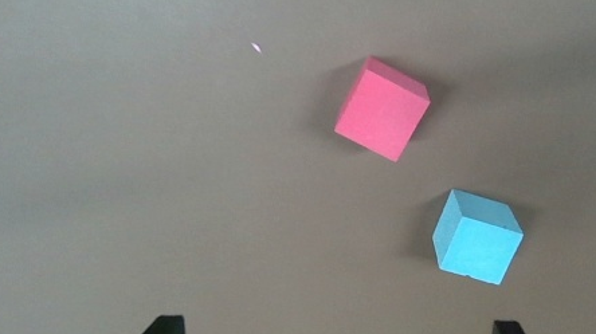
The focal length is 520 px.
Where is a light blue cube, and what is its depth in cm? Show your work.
Pixel: (477, 235)
Opposite edges: (437, 225), (516, 251)
Size in the image = sqrt((516 - 437)^2 + (251 - 225)^2) = 83 px
Actual size: about 7.9 cm
Depth = focal length * actual size / size in the image = 520 * 7.9 / 83 = 49.5 cm
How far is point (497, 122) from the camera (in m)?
0.496
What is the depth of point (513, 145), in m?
0.504
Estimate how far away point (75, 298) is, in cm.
55.6
